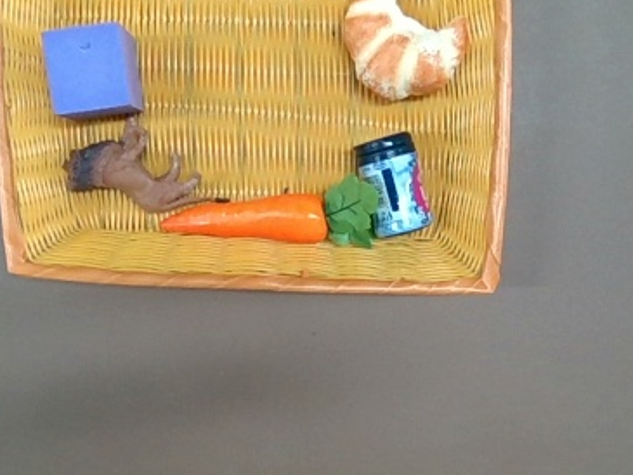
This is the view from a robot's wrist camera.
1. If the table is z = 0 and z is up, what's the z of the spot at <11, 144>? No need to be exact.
About 60 mm.
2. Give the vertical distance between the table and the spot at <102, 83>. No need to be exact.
About 62 mm.
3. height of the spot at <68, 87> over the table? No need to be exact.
About 65 mm.
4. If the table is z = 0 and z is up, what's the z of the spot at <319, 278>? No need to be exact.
About 54 mm.
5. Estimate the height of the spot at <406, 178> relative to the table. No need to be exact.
About 44 mm.
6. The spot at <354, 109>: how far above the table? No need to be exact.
About 0 mm.
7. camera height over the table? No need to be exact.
About 587 mm.
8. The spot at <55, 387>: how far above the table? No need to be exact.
About 0 mm.
